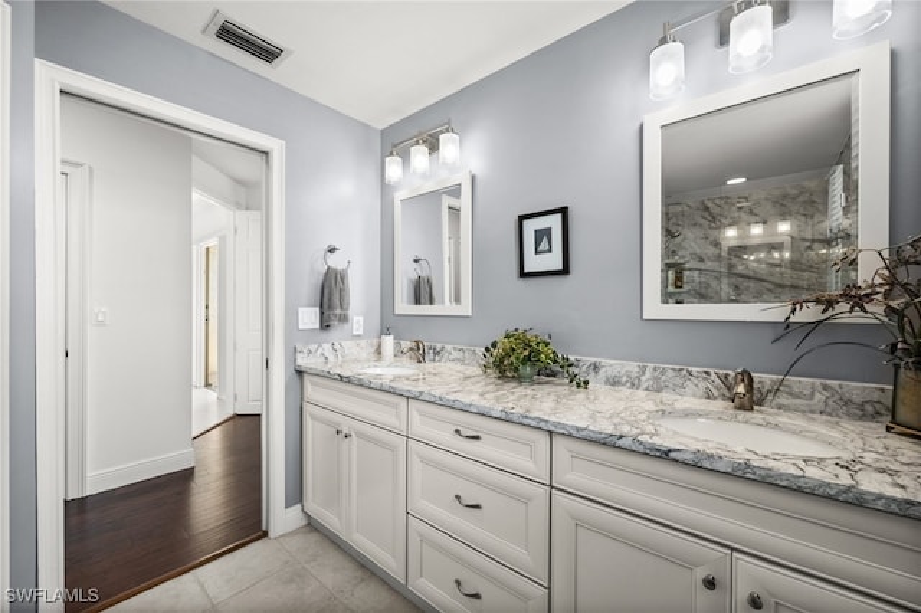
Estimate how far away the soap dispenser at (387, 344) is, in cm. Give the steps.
Edge pixels: (387, 326), (387, 361)
Actual size ~ 21.1 cm
Apparent size = 361 - 326 = 35 px
Focal length ~ 390 px
Distance from the camera = focal length * actual size / apparent size = 390 * 21.1 / 35 = 235.1 cm
